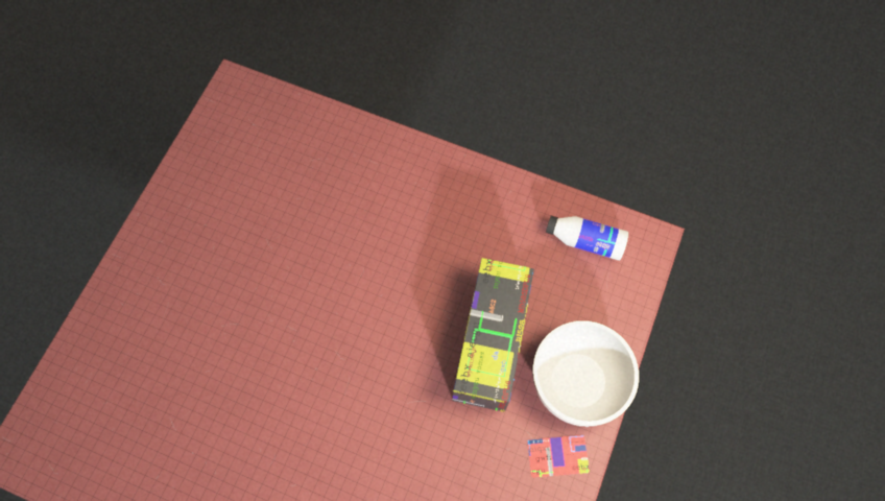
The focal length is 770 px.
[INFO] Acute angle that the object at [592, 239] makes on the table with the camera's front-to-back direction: 73 deg
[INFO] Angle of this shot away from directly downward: 21 deg
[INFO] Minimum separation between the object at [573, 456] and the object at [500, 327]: 0.05 metres
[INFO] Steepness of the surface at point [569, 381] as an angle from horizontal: 0 deg
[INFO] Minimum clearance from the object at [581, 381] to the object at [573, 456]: 0.03 metres
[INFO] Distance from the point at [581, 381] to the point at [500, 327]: 0.17 metres
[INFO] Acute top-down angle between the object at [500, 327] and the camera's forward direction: 11 deg
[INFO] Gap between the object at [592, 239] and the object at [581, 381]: 0.13 metres
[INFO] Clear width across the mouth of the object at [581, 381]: 0.14 metres
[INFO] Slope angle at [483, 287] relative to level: 0 deg
